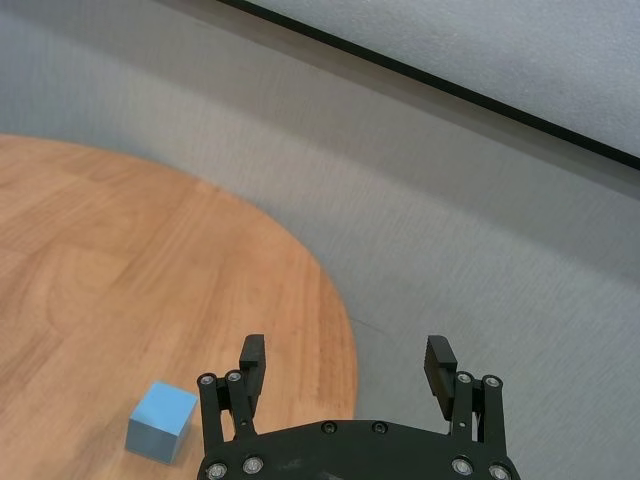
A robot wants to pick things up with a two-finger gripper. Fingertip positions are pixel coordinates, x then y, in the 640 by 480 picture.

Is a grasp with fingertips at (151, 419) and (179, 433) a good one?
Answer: No

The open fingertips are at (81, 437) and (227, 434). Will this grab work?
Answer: Yes

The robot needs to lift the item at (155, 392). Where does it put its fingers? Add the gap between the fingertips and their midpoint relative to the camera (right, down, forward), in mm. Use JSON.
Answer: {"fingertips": [[122, 415], [201, 445]], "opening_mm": 53, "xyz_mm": [-100, 119, 248]}

